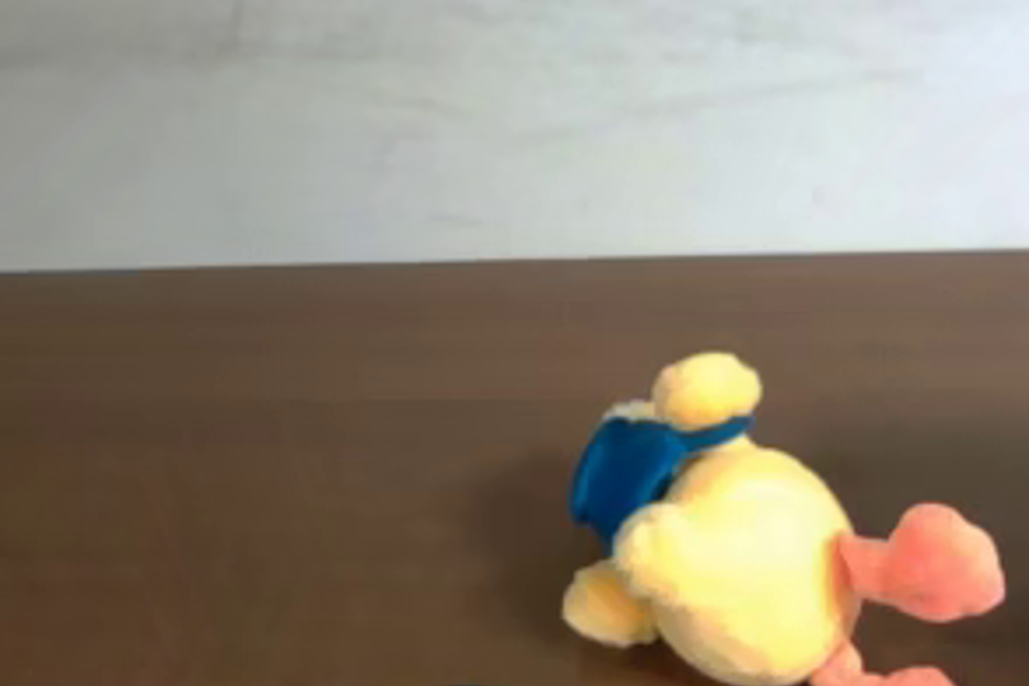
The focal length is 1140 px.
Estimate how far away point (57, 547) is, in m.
0.42
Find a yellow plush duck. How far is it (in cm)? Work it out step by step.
Pixel: (740, 575)
Edge pixels: (581, 461), (942, 622)
Size in pixels = √((942 − 581)² + (622 − 461)²) = 395 px
Actual size ≈ 11.0 cm
Depth = focal length × actual size ÷ size in pixels = 1140 × 11.0 ÷ 395 = 31.7 cm
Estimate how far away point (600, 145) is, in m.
0.58
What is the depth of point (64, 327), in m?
0.59
